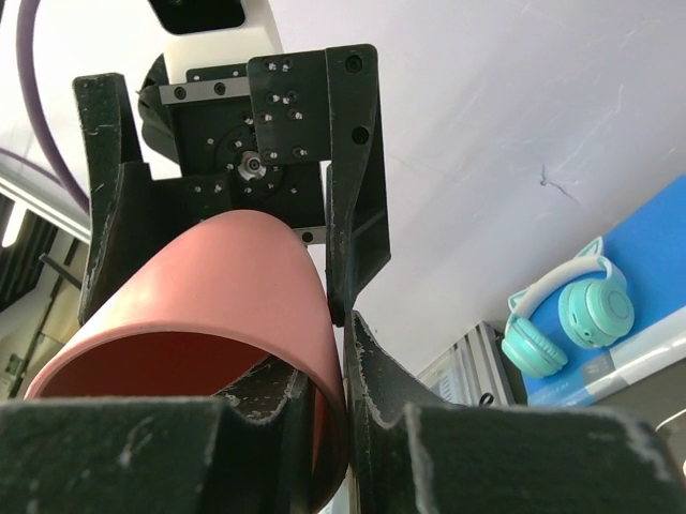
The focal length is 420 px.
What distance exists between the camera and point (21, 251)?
3.85 meters

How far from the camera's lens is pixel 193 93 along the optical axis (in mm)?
205

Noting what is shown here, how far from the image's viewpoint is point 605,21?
1.781ft

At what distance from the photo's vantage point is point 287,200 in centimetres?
22.9

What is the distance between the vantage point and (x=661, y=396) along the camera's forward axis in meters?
0.43

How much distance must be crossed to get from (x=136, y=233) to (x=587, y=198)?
680mm

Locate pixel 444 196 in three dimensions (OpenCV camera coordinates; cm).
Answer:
(16.6, -10.5, 68.7)

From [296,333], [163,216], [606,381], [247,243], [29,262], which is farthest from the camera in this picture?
[29,262]

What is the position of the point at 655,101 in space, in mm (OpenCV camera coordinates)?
(437, -223, 580)

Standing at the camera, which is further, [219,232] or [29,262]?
[29,262]

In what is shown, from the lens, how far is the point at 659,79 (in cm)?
56.8

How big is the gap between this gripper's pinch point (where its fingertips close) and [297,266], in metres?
0.02

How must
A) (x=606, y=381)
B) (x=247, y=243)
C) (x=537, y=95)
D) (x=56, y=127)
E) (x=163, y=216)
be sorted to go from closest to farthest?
(x=247, y=243) → (x=163, y=216) → (x=606, y=381) → (x=537, y=95) → (x=56, y=127)

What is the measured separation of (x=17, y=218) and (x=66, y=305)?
1288 millimetres

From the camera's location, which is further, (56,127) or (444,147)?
(56,127)

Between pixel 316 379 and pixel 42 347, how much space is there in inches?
230.46

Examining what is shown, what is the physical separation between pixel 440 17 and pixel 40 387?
62.4cm

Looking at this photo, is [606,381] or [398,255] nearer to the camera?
[606,381]

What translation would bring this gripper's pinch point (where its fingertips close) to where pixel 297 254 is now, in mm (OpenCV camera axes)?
(-13, -22, 1)

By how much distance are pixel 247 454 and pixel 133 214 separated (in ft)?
0.57

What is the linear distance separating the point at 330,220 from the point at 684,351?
0.46m

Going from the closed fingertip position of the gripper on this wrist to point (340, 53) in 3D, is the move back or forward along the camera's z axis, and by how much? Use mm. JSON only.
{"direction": "forward", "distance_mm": 31}

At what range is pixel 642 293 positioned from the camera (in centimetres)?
50.9

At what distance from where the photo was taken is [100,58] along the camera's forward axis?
0.63m

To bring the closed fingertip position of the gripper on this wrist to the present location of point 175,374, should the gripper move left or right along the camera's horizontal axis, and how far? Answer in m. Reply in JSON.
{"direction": "left", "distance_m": 0.050}

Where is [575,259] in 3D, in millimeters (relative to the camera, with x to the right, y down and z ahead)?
(339, -1, 608)

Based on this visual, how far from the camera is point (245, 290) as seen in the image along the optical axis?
100 millimetres
